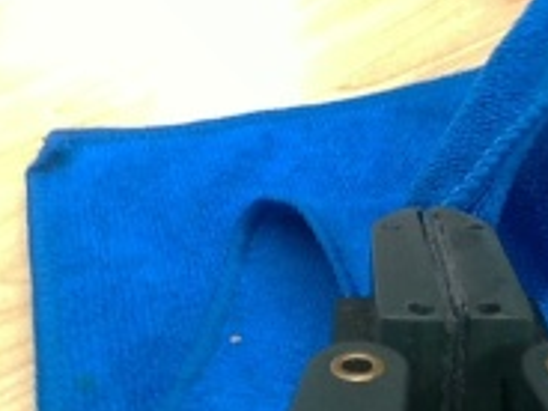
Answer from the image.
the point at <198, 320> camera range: 6 inches
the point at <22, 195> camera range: 8 inches
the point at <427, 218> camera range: 4 inches
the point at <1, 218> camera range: 7 inches
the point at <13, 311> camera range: 7 inches
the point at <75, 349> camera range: 6 inches
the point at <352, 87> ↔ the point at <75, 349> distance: 5 inches
